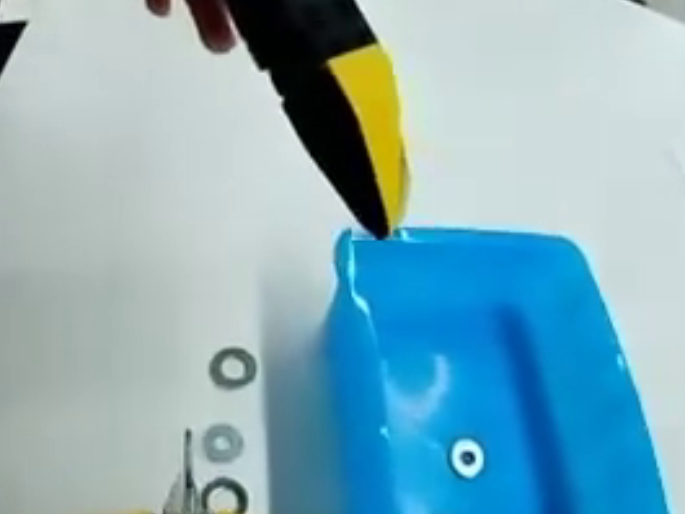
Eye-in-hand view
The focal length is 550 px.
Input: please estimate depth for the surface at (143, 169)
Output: 28.5 centimeters
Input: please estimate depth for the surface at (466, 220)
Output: 31.7 centimeters
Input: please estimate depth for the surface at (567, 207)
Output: 35.2 centimeters
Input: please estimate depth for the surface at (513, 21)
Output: 55.2 centimeters
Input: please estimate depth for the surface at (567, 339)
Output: 23.9 centimeters
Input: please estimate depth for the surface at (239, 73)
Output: 36.5 centimeters
